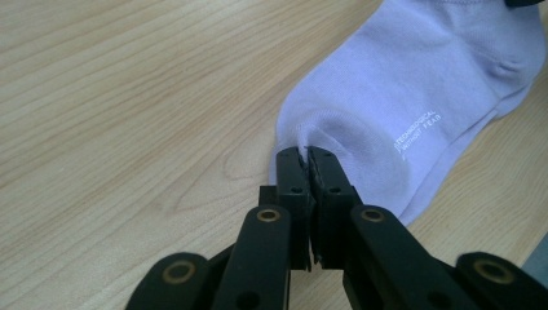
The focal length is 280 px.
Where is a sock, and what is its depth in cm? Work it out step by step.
Position in the image: (393, 106)
Edges: (353, 34), (472, 140)
Apparent span = √((472 - 353)² + (140 - 34)²) = 159 px
Actual span ≈ 9.2 cm
Distance = focal length × actual span / apparent span = 280 × 9.2 / 159 = 16.2 cm
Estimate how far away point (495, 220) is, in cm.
14.7
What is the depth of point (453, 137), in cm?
15.8
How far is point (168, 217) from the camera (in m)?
0.131
